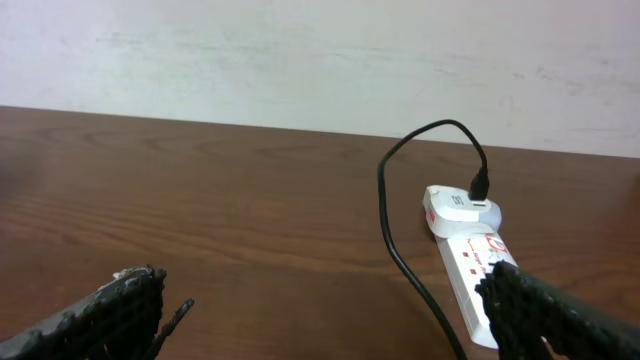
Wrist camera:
### How far into the scene is the surface at column 204, row 159, counting from the camera in inches? Roughly is fine.
20 in

### So how far away from us is the surface at column 238, row 274 in this picture in inches? Roughly is fine.
12 in

### What's the depth of the surface at column 185, row 340 in this frame in inches? Roughly is fine.
10 in

